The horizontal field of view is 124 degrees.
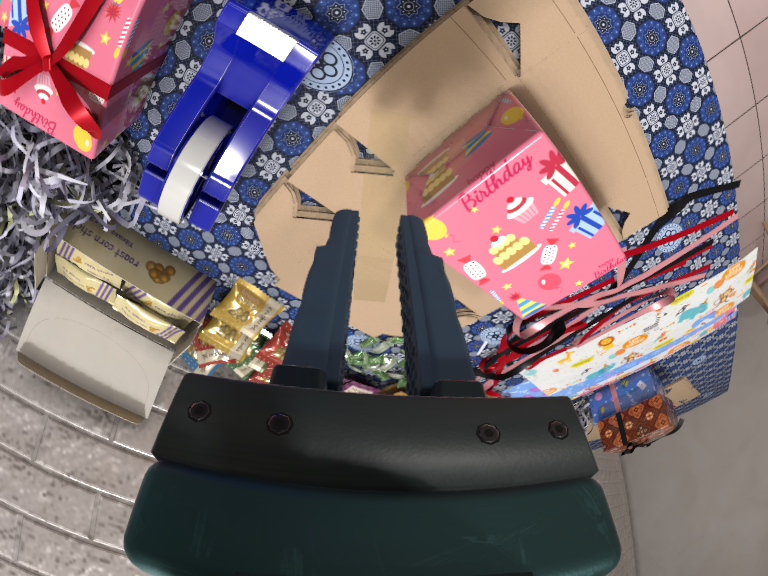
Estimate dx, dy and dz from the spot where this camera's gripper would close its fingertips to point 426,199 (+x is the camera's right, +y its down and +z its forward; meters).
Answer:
(0.033, -0.035, 0.082)

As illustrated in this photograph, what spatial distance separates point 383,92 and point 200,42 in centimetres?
15.3

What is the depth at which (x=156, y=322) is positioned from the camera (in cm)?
36.8

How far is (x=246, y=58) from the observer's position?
17.7 centimetres

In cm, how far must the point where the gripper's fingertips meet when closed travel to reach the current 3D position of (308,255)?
22.3

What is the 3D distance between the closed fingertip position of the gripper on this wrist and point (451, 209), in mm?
81

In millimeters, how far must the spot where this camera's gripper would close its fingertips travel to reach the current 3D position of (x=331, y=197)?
166

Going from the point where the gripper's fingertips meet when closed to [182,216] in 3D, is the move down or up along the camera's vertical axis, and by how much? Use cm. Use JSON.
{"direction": "up", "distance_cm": 2.0}

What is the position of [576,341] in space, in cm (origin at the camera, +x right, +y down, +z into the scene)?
(32.3, 9.0, 52.9)

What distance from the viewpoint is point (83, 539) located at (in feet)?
0.827

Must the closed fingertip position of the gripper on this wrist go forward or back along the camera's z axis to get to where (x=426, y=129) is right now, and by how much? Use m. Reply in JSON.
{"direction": "forward", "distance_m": 0.096}

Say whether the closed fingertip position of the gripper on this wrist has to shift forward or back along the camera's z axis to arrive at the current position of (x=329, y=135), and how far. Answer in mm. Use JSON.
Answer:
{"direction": "forward", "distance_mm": 101}

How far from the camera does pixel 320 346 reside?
3.37 inches

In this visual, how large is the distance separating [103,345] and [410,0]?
516 millimetres

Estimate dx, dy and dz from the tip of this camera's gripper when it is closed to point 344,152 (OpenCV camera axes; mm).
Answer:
(-30, -85, 114)

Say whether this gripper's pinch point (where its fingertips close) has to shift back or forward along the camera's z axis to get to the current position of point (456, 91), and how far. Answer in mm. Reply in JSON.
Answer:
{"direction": "forward", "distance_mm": 70}

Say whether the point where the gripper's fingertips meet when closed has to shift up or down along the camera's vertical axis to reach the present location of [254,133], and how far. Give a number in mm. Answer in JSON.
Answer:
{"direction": "up", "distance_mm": 75}

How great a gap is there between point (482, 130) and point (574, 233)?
0.336 feet

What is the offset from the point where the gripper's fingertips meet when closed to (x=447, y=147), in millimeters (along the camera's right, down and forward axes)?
(52, -81, 91)

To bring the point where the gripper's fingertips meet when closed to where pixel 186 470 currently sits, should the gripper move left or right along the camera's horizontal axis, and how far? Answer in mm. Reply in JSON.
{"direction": "left", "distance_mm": 28}
